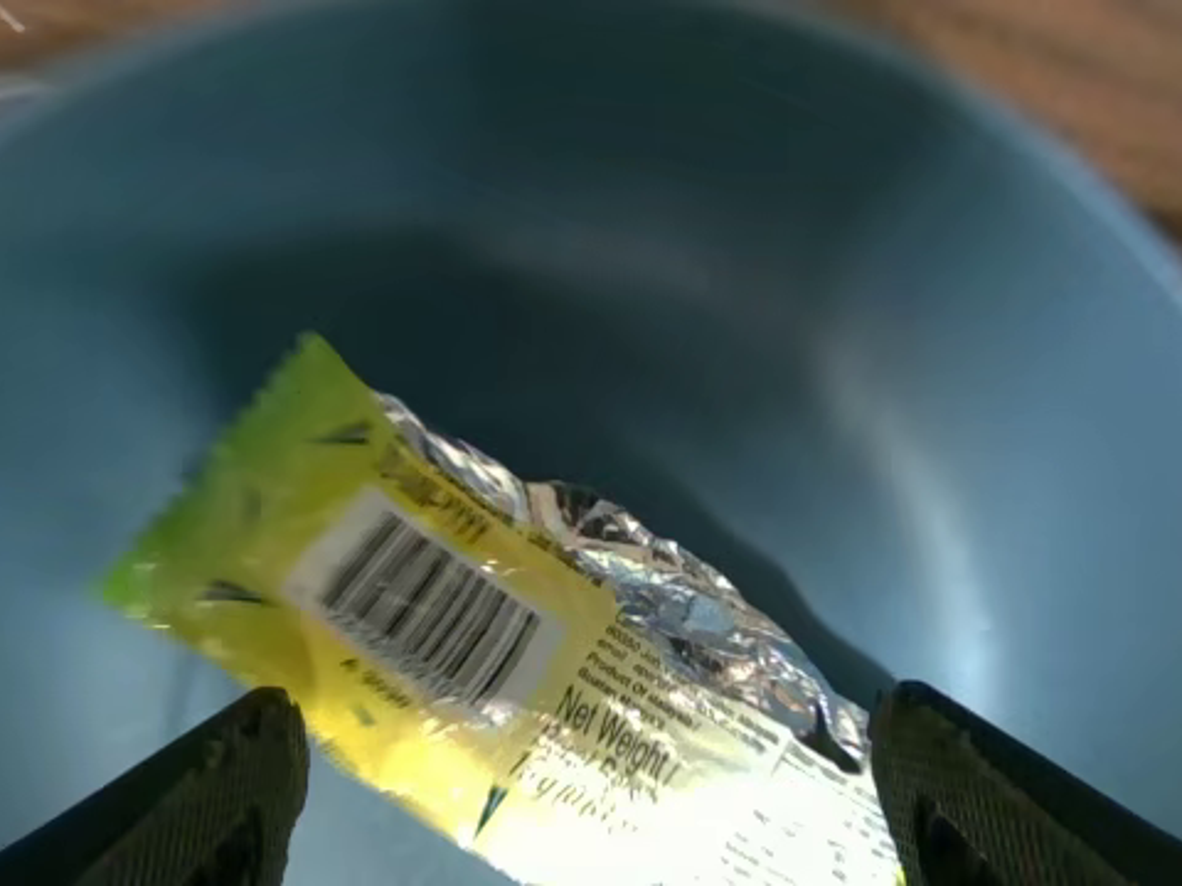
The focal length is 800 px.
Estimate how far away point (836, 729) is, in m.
0.112
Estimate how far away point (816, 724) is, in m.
0.111
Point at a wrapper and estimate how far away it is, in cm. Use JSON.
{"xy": [530, 665], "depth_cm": 10.1}
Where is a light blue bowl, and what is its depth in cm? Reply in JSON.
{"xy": [656, 230], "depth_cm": 13.0}
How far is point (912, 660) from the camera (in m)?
0.142
